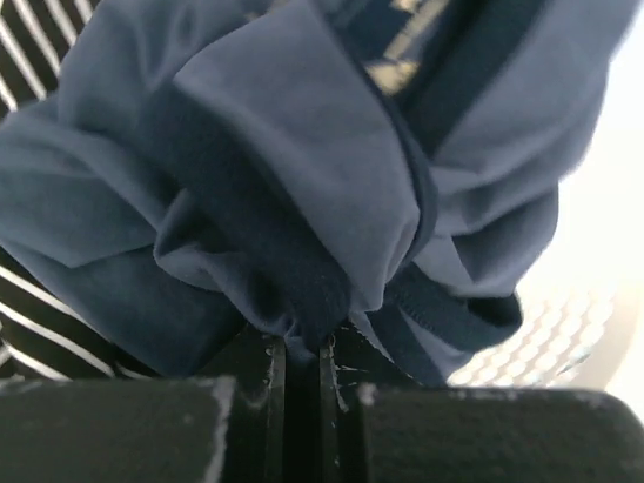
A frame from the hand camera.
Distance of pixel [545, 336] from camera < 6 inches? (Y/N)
N.
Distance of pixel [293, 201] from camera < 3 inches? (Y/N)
N.
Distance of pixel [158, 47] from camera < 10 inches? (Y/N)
Y.
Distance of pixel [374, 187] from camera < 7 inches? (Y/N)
Y.
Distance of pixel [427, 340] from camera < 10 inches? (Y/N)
Y.
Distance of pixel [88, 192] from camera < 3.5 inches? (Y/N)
N.
